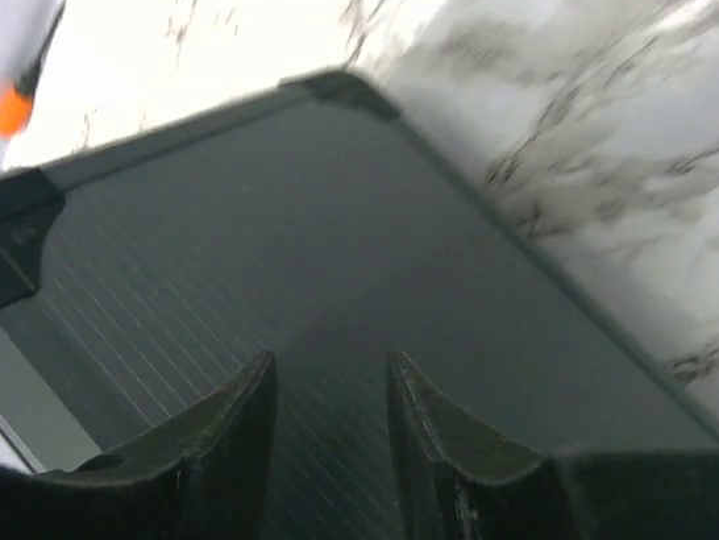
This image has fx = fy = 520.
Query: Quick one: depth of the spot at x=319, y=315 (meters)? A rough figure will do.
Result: 0.19 meters
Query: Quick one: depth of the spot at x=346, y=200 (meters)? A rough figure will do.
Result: 0.22 meters
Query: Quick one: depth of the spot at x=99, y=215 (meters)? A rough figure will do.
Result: 0.18 meters
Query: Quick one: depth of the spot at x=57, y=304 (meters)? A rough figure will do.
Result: 0.15 meters
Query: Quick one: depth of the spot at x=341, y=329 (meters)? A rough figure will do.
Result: 0.19 meters
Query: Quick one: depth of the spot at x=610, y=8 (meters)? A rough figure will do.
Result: 0.26 meters
